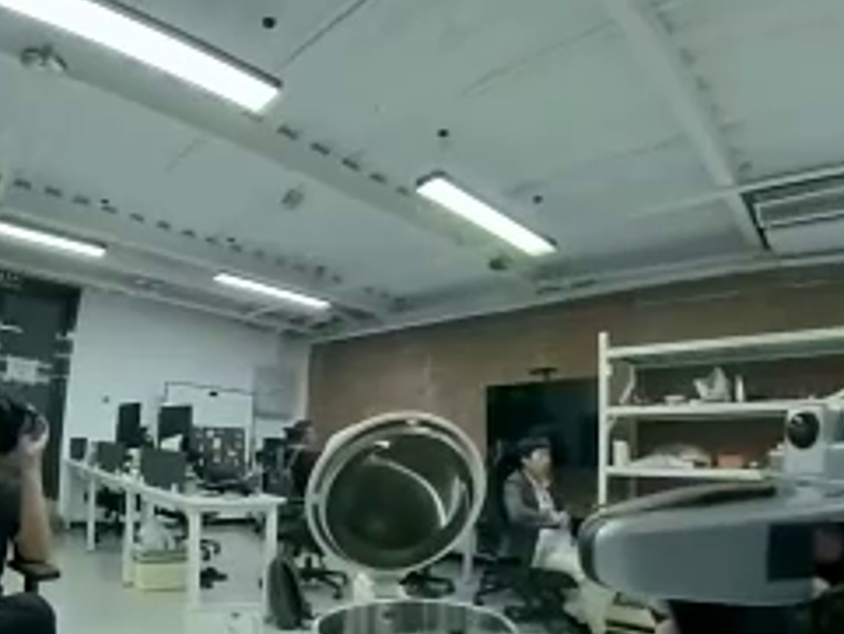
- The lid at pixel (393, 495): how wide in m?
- about 0.132 m
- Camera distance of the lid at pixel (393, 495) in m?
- about 0.384 m
